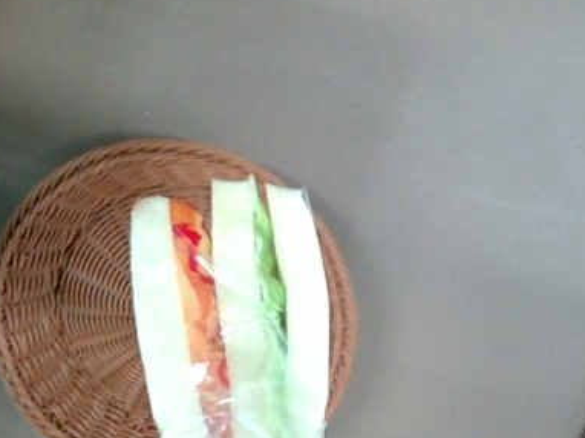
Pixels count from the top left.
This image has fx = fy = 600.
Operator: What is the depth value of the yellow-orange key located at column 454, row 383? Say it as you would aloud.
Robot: Yellow-orange key not found.
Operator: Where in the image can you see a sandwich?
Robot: column 230, row 353
